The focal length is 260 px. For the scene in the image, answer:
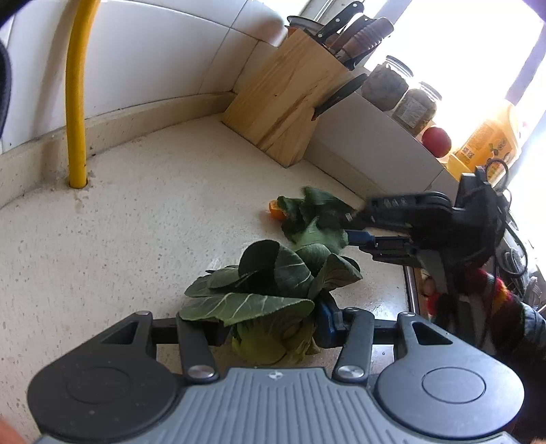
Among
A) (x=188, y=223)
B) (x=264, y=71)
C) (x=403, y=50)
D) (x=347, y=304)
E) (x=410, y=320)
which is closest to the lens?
(x=410, y=320)

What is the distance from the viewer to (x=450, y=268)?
6.92 inches

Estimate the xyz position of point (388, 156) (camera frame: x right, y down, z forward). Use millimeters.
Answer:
(237, -159, 472)

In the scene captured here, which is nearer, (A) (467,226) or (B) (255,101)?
(A) (467,226)

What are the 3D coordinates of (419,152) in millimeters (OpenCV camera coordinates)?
(300, -169, 445)

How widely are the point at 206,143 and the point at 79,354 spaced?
35.9cm

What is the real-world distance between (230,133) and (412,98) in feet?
1.25

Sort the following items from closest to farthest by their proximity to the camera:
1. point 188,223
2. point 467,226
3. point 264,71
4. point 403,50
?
point 467,226 → point 188,223 → point 264,71 → point 403,50

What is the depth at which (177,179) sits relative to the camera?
0.27 metres

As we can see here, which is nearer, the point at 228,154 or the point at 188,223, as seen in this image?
the point at 188,223

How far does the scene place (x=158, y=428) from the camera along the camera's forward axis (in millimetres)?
37

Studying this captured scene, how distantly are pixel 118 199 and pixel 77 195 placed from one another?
4.4cm

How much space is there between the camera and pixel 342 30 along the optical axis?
31.6 cm

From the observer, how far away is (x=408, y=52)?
0.43 meters

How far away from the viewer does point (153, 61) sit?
23.2 centimetres

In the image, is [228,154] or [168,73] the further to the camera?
[228,154]

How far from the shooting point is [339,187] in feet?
1.63

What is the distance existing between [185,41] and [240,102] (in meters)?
0.17

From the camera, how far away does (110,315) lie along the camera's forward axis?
14.1 centimetres

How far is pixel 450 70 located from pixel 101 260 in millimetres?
751

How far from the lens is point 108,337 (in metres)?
0.07

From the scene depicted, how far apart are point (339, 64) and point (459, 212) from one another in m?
0.28

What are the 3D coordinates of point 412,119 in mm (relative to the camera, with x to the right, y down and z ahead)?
(289, -240, 437)
